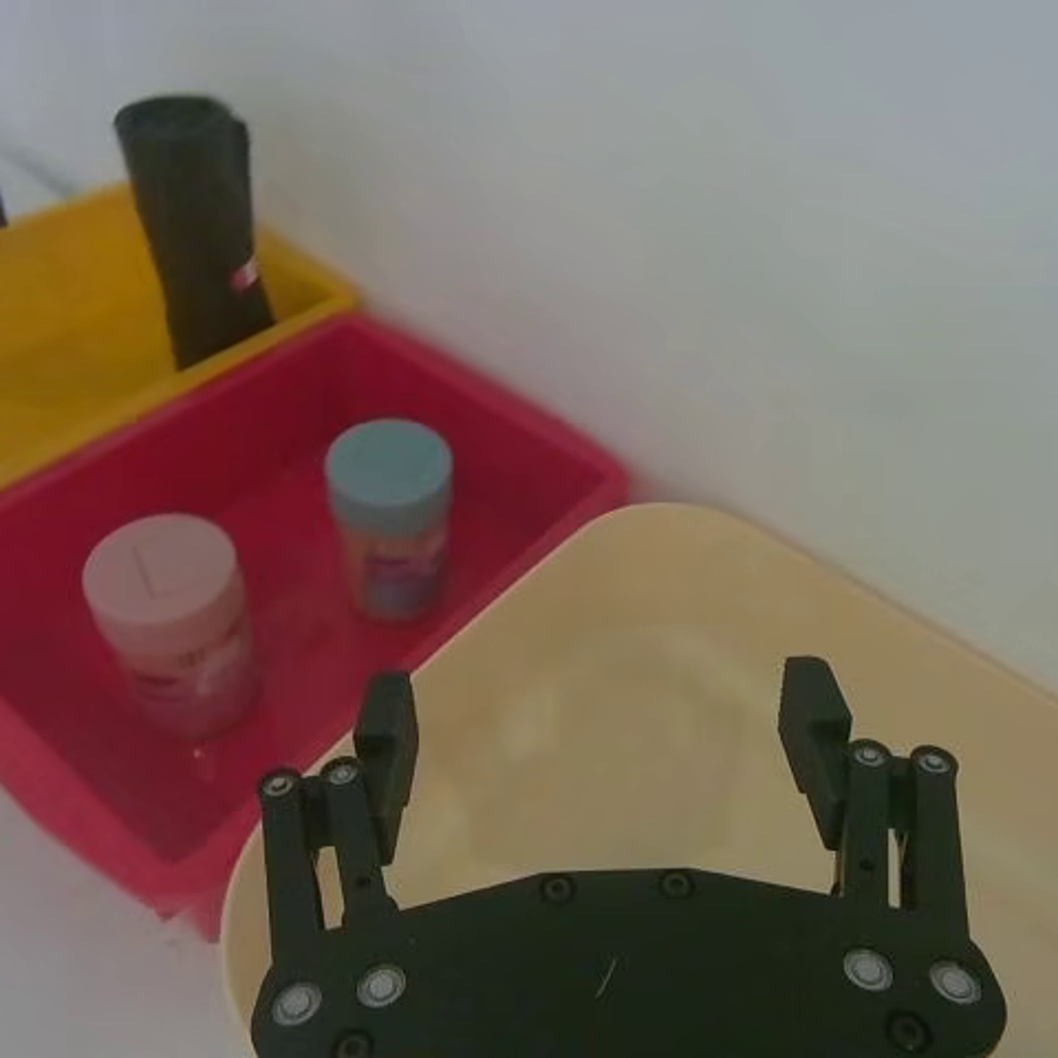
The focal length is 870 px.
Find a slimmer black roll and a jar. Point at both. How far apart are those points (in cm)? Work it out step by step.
Slimmer black roll: pixel (186, 144), depth ≈ 34.4 cm
Jar: pixel (166, 594), depth ≈ 28.7 cm
Gap across the image ≈ 17.7 cm
Depth gap = 34.4 - 28.7 = 5.7 cm
Straight-line distance = sqrt(gap across the image^2 + depth gap^2) = sqrt(17.7^2 + 5.7^2) = 18.6 cm
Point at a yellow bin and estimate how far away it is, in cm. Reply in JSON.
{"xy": [14, 342], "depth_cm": 47.0}
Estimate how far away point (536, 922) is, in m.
0.112
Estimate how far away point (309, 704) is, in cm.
35.5
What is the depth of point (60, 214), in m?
0.454
